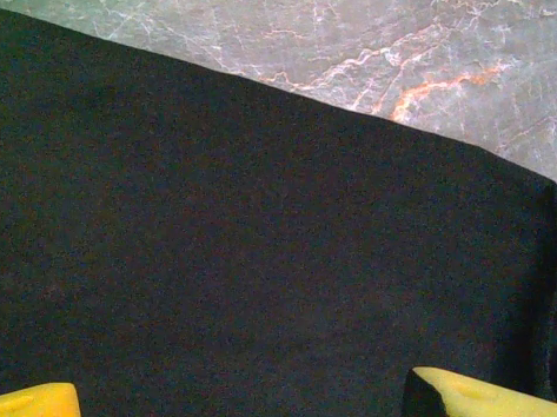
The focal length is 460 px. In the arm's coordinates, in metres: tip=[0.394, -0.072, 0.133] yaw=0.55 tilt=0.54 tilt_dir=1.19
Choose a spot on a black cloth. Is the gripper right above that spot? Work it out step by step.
Black cloth: at (232, 255)
Going straight down, the gripper lands at: (122, 268)
Gap right in the image ≈ 0.051 m
Gap up in the image ≈ 0.001 m
Image right, in the arm's axes = (cos(yaw), sin(yaw)) = (cos(0.55), sin(0.55)) = (0.853, 0.523)
Image up, in the arm's axes = (-sin(yaw), cos(yaw)) = (-0.523, 0.853)
Move = gap right × image right + gap up × image up = 0.051 × (0.853, 0.523) + 0.001 × (-0.523, 0.853) = (0.043, 0.028) m
Target = tip + move = (0.394, -0.072) + (0.043, 0.028) = (0.437, -0.044) m
Distance to move = √(0.043² + 0.028²) = 0.051 m
Lined up (within 0.02 m)? 0.051 ≥ 0.02, so no
